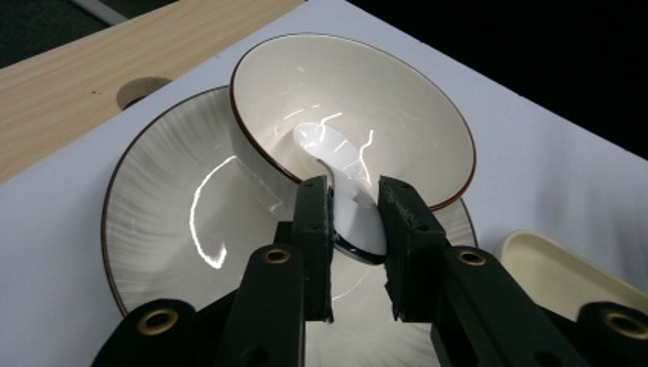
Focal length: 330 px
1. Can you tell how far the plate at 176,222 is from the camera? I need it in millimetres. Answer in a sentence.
The distance from the camera to the plate at 176,222 comes out to 162 mm.
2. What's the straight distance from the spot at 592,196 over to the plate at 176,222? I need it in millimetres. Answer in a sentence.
distance from the spot at 592,196 to the plate at 176,222 is roughly 336 mm
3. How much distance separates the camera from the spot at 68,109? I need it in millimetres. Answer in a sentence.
The distance between the lens and the spot at 68,109 is 217 mm.
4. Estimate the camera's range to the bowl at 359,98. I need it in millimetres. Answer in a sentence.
The bowl at 359,98 has a depth from the camera of 193 mm.
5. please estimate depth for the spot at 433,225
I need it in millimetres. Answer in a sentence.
The z-distance from the camera to the spot at 433,225 is 76 mm.
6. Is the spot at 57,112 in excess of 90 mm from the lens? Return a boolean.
True
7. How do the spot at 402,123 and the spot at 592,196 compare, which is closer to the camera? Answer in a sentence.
Of the spot at 402,123 and the spot at 592,196, the lower depth value goes to the spot at 402,123.
